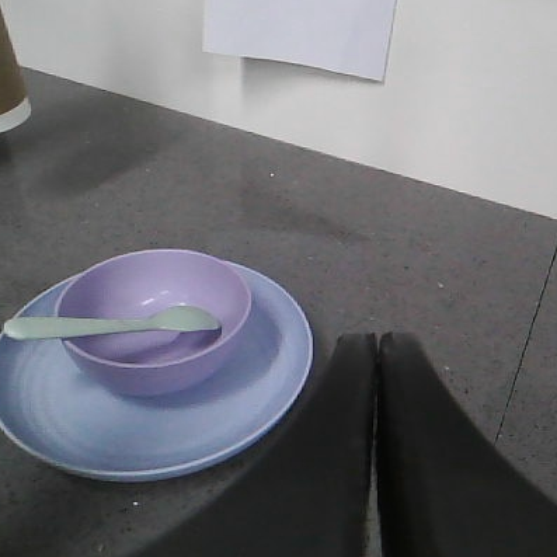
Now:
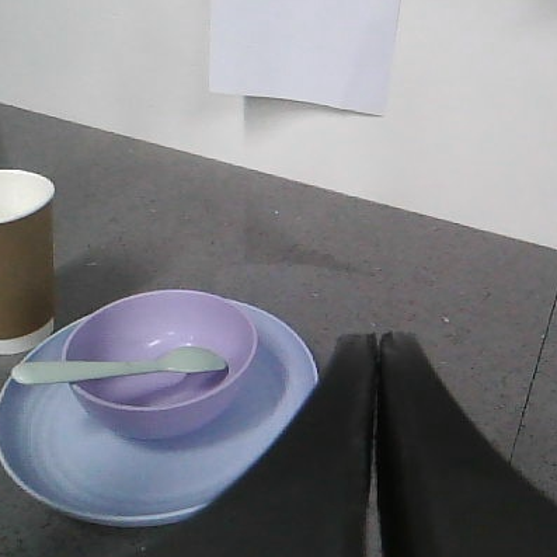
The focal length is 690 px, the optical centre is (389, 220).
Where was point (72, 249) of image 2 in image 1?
[64, 206]
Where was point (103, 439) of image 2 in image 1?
[95, 396]
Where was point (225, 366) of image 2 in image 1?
[218, 326]
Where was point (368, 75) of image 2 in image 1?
[367, 36]
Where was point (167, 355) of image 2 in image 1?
[161, 314]
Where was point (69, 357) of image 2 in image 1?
[61, 313]
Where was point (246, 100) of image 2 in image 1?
[244, 61]
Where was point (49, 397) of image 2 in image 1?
[42, 353]
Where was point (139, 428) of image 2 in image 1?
[132, 385]
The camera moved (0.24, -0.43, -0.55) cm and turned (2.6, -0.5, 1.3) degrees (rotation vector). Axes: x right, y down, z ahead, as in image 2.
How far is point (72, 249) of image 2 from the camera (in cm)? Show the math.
In image 1: (64, 206)
Lens distortion: small
With the camera's turn undone = (64, 206) rotated by (-2.6, 0.5, -1.3) degrees = (71, 245)
Shift in y = 245 - 249 = -4 px, too small to triangulate
Depth ≈ 69.5 cm
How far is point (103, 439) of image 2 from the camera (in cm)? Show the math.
In image 1: (95, 396)
Lens distortion: small
With the camera's turn undone = (95, 396) rotated by (-2.6, 0.5, -1.3) degrees = (103, 436)
Shift in y = 436 - 439 = -3 px, too small to triangulate
Depth ≈ 48.3 cm
